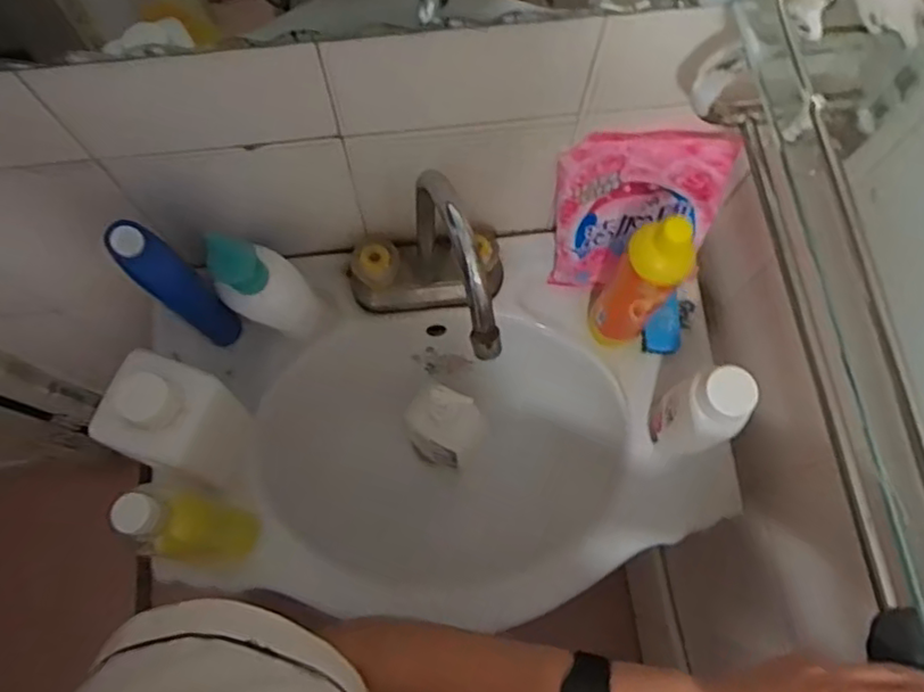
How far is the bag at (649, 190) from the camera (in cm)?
70.4
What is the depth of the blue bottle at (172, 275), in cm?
65.9
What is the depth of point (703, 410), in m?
0.642
